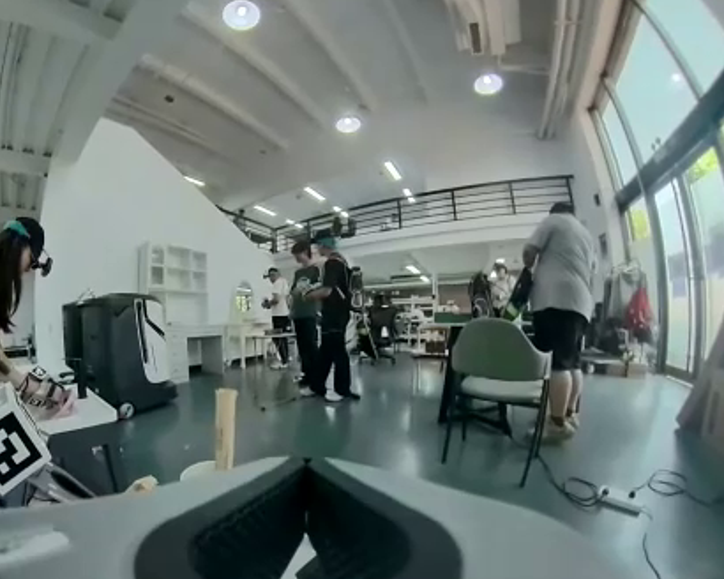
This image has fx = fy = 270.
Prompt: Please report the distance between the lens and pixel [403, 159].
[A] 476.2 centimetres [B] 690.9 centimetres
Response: B

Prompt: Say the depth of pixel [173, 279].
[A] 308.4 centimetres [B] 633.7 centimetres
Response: A

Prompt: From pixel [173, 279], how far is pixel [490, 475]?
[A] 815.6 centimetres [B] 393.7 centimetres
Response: B

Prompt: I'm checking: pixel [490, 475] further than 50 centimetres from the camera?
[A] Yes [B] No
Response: A

